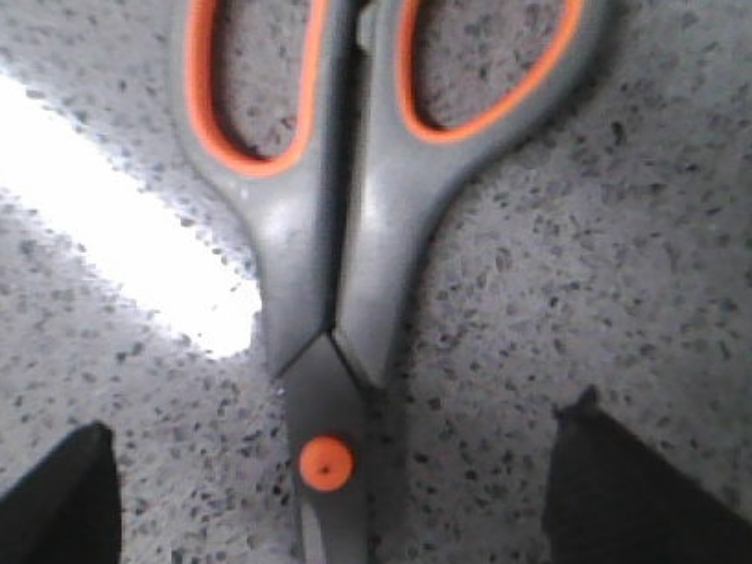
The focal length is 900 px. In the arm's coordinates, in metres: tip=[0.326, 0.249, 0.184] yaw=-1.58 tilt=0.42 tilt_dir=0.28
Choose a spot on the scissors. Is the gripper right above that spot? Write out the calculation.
Scissors: at (341, 216)
Spot straight below the gripper: (377, 419)
Gap right in the image ≈ -0.004 m
Gap up in the image ≈ 0.039 m
Image right, in the arm's axes = (cos(yaw), sin(yaw)) = (cos(-1.58), sin(-1.58)) = (-0.009, -1.000)
Image up, in the arm's axes = (-sin(yaw), cos(yaw)) = (1.000, -0.009)
Move = gap right × image right + gap up × image up = -0.004 × (-0.009, -1.000) + 0.039 × (1.000, -0.009) = (0.039, 0.004) m
Goal = tip + move = (0.326, 0.249) + (0.039, 0.004) = (0.365, 0.253) m
Distance to move = √(0.039² + 0.004²) = 0.039 m
Lined up (within 0.02 m)? 0.039 ≥ 0.02, so no
